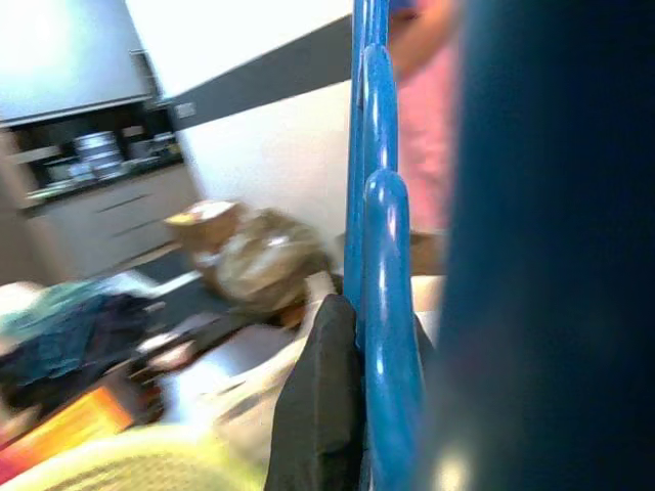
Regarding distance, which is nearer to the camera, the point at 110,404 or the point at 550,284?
the point at 550,284

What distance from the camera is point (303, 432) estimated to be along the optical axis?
2.57 inches

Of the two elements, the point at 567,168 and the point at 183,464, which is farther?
the point at 183,464

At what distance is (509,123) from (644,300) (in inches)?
1.61

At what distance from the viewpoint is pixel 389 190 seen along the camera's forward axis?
0.07 m

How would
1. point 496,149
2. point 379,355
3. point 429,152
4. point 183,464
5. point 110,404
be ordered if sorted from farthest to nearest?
point 429,152
point 110,404
point 183,464
point 496,149
point 379,355

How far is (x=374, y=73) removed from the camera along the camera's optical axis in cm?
10.4

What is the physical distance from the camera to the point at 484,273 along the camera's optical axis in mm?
86

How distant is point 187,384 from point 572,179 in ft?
1.72

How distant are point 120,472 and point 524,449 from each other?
31.5 cm

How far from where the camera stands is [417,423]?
74 mm

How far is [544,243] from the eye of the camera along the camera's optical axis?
3.10 inches

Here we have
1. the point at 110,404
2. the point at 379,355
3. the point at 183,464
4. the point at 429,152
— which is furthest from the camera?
the point at 429,152

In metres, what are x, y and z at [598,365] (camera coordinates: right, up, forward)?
(0.049, -0.021, 0.074)

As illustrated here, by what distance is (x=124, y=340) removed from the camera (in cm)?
99.0

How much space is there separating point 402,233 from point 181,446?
289mm

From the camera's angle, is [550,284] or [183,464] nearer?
[550,284]

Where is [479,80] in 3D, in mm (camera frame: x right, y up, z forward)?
(33, 36, 89)

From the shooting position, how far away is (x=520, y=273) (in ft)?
0.27

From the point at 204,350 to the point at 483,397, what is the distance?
1.852ft

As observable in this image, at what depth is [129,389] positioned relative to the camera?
20.86 inches

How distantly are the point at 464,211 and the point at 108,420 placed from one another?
518 millimetres

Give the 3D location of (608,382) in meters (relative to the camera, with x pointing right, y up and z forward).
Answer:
(0.050, -0.024, 0.073)
